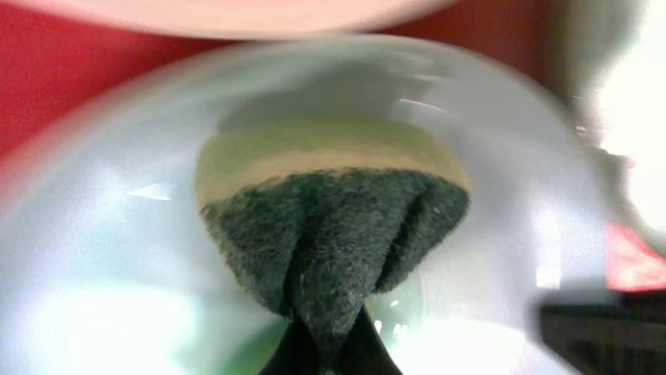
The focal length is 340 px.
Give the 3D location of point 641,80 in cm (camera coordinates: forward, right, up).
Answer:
(12.1, 11.1, 3.9)

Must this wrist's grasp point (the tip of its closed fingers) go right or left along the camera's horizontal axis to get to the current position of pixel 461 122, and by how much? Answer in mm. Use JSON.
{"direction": "right", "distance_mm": 41}

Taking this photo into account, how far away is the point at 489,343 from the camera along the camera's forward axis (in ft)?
0.438

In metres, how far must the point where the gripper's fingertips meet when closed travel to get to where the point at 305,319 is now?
0.024

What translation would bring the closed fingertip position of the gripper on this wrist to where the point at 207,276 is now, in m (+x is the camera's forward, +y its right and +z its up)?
(0.003, -0.036, 0.008)

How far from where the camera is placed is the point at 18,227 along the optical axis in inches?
3.10

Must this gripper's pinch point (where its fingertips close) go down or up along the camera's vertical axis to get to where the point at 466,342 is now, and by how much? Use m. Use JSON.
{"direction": "down", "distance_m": 0.026}

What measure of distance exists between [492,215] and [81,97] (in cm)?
12.6

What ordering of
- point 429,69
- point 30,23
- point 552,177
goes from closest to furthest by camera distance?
point 30,23, point 429,69, point 552,177

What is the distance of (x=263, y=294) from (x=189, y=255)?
3.1 cm

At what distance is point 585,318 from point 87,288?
0.502 feet

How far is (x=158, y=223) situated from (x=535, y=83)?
0.122 m

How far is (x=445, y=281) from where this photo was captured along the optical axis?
4.89 inches

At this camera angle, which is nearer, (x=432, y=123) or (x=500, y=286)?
(x=432, y=123)

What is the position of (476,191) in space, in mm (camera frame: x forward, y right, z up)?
(116, 49, -1)

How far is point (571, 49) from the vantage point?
10.9cm

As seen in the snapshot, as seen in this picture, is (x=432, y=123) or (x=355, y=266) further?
(x=432, y=123)

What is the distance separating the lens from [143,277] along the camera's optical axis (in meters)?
0.095

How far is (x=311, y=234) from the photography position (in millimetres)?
76

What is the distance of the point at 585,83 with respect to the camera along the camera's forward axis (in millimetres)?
114

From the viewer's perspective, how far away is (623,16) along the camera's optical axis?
11.2 centimetres

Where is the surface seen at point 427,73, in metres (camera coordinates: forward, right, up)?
(0.097, 0.027, 0.033)

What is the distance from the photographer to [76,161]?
0.080 meters

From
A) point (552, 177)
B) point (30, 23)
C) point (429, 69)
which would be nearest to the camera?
point (30, 23)

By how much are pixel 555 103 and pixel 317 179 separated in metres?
0.090

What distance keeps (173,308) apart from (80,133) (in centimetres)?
5.4
